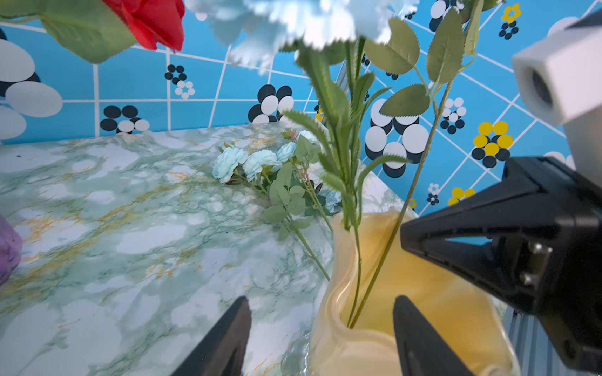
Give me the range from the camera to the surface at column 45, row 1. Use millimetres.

Approx. 160 millimeters

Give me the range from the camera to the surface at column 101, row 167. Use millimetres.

Approx. 426 millimeters

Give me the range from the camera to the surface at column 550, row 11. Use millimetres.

Approx. 400 millimeters

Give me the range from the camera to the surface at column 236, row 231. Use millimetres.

Approx. 422 millimeters

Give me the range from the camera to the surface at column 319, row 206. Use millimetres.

Approx. 496 millimeters

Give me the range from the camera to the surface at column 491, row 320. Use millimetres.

Approx. 172 millimeters

